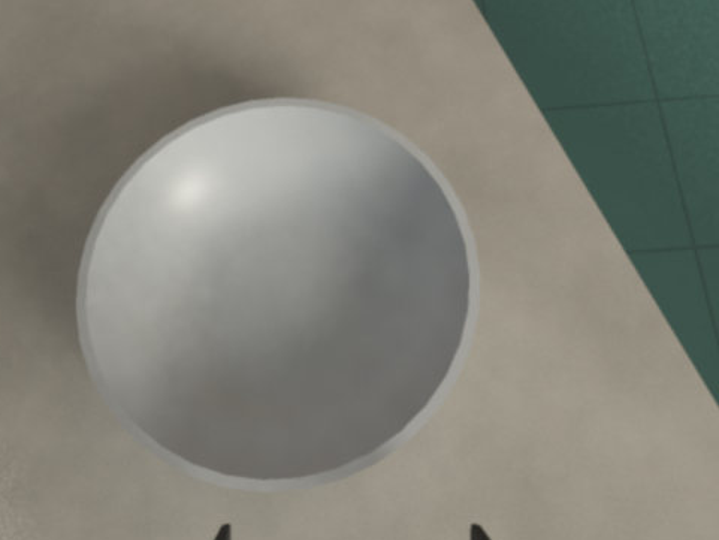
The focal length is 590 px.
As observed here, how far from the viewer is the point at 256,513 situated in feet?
0.588

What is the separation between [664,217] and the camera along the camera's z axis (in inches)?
8.11

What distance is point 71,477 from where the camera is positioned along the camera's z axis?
18.2cm

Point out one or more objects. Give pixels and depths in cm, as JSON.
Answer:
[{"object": "bowl", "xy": [278, 295], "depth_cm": 19.4}]

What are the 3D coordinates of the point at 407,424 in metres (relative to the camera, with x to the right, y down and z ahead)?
(0.012, 0.041, 0.158)

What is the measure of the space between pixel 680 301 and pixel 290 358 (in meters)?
0.128

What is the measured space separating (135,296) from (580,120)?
167 mm

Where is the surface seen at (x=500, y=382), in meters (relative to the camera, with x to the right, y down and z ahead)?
(0.044, 0.035, 0.190)

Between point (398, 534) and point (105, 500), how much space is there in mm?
91

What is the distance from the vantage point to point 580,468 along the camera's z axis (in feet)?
0.599

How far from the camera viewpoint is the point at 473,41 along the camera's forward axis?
8.88 inches

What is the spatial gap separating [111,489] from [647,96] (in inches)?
8.98

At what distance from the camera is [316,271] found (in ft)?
0.644

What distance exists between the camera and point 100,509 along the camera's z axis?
18.0cm

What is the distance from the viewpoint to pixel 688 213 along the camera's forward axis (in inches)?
8.13
